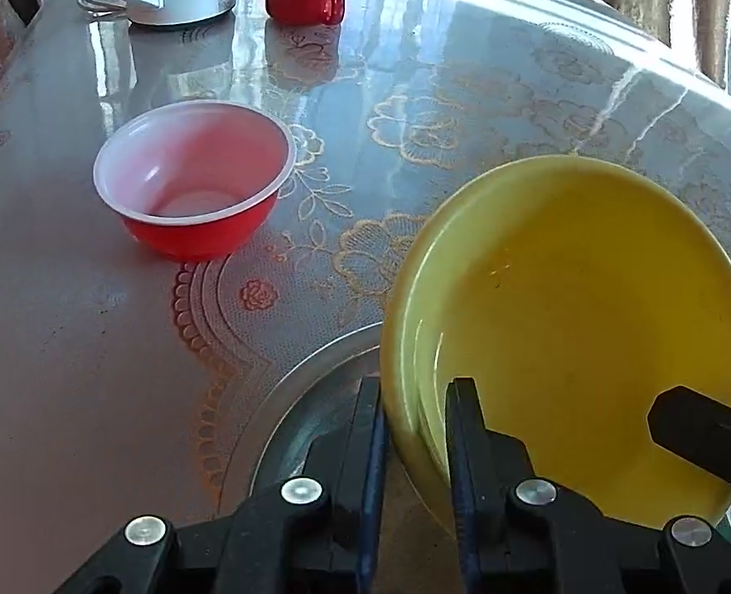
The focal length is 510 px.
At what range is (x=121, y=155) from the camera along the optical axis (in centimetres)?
26.2

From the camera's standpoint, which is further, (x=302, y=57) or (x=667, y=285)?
(x=302, y=57)

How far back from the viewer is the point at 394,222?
31.5 centimetres

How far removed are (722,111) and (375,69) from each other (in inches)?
18.82

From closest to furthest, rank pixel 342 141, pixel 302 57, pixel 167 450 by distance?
pixel 167 450
pixel 342 141
pixel 302 57

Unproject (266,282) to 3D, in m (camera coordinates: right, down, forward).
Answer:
(-0.054, -0.007, 0.276)

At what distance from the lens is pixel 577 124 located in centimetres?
43.0

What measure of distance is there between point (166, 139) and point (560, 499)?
0.29m

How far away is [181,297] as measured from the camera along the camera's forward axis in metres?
0.26

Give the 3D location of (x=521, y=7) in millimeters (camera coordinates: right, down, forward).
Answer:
(225, -426, 638)

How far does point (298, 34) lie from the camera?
1.579 ft

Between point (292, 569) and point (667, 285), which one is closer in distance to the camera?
point (292, 569)

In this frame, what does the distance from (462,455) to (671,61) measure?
0.79 m

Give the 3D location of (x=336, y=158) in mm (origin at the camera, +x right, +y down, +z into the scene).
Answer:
(-21, -97, 350)

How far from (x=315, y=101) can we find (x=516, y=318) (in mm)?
313

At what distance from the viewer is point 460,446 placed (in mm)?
91

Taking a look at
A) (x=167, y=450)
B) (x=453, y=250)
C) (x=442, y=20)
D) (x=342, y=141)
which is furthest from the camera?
(x=442, y=20)

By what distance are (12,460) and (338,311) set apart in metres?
0.19

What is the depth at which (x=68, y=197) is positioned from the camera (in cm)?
29.9

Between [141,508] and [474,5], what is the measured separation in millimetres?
693

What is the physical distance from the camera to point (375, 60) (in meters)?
0.46

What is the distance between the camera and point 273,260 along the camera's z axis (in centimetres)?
28.5

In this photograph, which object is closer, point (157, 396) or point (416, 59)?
point (157, 396)
